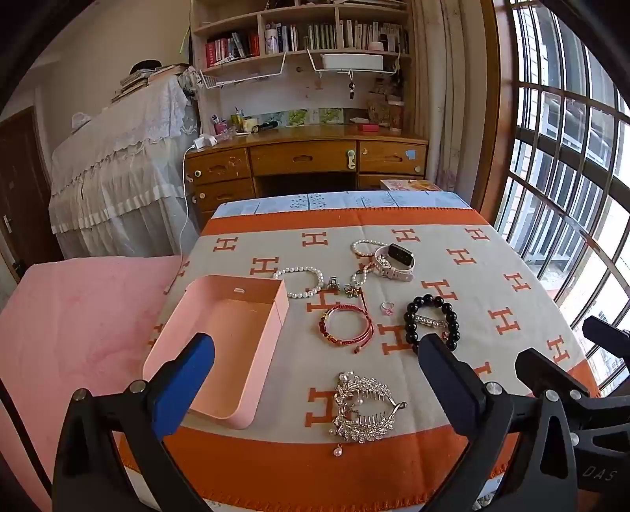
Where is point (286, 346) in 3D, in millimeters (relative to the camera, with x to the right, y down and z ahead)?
(-33, 94, 277)

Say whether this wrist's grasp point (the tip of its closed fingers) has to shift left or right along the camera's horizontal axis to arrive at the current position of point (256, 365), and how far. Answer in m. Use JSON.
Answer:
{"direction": "left", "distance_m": 0.056}

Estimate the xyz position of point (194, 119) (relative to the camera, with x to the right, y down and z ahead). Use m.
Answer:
(-0.688, -0.857, 1.084)

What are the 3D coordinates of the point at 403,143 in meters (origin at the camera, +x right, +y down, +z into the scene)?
(0.407, -0.560, 0.942)

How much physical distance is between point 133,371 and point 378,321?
0.486 metres

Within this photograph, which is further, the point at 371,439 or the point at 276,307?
the point at 276,307

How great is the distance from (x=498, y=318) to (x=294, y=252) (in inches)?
13.68

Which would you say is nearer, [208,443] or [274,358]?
[208,443]

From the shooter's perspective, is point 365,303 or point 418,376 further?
point 365,303

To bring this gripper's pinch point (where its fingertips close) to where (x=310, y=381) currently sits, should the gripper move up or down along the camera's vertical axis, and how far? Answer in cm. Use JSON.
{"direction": "down", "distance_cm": 8.7}

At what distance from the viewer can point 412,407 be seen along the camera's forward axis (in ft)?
0.668

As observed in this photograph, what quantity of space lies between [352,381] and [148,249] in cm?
148.8

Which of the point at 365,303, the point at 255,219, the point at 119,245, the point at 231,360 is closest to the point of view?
the point at 231,360

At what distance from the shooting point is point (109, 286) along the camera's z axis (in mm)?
569

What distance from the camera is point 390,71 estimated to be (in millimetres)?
902

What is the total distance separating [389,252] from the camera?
0.387 metres

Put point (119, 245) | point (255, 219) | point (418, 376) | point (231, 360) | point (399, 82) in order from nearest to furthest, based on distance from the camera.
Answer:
point (418, 376), point (231, 360), point (255, 219), point (399, 82), point (119, 245)

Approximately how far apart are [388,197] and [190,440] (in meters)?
0.615

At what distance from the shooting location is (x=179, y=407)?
0.227 feet

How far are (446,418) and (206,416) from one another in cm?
23.8

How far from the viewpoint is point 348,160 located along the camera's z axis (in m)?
1.017

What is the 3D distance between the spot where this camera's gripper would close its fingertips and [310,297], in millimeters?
204

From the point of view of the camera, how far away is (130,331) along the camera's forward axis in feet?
1.462

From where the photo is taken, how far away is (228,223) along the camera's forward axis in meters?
0.519

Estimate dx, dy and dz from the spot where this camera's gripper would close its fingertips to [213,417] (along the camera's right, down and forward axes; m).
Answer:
(-0.089, 0.098, 0.042)

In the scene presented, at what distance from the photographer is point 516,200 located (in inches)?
29.42

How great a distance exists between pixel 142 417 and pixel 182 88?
1.485 meters
